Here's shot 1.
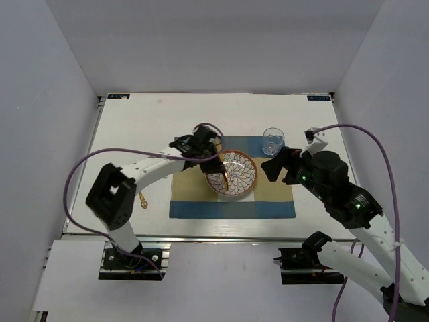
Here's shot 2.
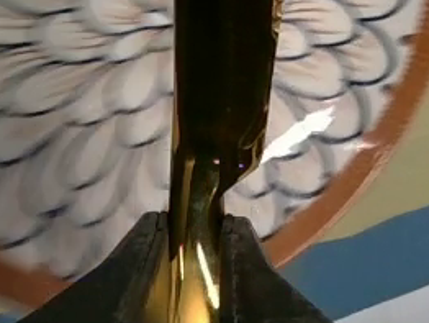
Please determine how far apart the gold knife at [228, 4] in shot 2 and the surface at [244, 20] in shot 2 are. about 4 mm
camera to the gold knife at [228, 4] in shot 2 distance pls about 114 mm
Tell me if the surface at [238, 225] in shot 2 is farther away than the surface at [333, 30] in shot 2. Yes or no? no
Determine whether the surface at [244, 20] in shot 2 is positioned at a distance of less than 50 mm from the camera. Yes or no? no
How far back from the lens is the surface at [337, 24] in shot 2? about 248 mm
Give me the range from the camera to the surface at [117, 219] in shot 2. about 233 mm
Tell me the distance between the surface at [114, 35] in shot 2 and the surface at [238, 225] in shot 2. about 96 mm
